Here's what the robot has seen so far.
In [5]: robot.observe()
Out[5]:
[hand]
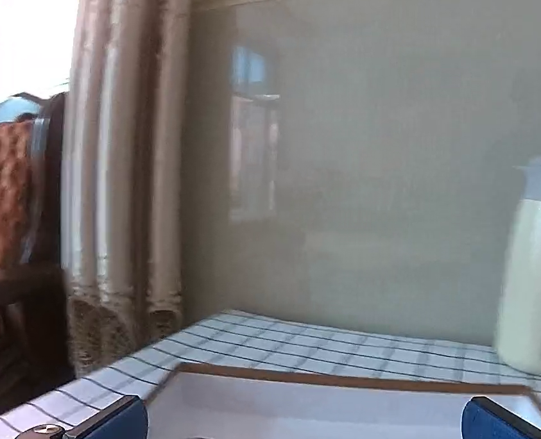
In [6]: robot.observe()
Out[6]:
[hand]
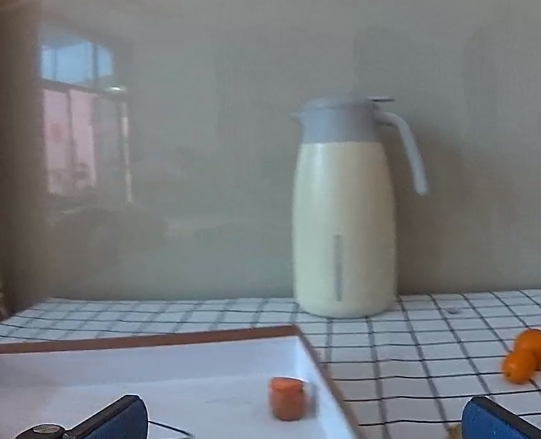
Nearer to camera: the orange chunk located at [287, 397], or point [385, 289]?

the orange chunk located at [287, 397]

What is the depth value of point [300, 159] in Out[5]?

76.6 centimetres

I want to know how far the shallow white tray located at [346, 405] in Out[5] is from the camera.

40.8 centimetres

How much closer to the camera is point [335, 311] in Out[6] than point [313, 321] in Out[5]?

18.2 centimetres

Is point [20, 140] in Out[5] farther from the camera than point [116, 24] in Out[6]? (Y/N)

Y

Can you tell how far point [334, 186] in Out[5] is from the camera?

74.3 centimetres

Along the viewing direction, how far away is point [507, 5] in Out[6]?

62.8 centimetres

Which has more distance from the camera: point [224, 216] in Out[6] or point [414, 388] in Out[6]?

point [224, 216] in Out[6]

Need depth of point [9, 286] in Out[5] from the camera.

71.5 centimetres

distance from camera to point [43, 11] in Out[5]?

117.8 centimetres

